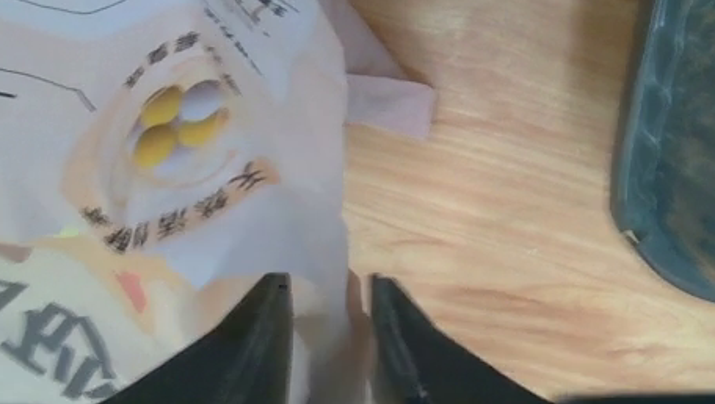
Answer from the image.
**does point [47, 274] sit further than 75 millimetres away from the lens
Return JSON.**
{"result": true}

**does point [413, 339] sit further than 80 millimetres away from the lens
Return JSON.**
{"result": true}

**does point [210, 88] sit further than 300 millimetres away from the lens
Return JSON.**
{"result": false}

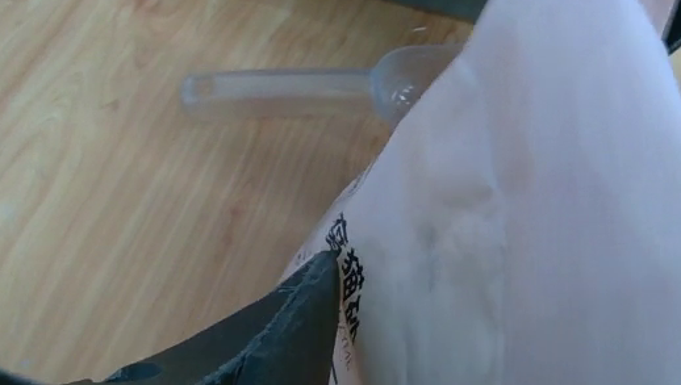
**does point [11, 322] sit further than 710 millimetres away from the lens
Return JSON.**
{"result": false}

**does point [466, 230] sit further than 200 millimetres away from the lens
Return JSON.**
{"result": false}

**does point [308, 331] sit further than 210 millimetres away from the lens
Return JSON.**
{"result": false}

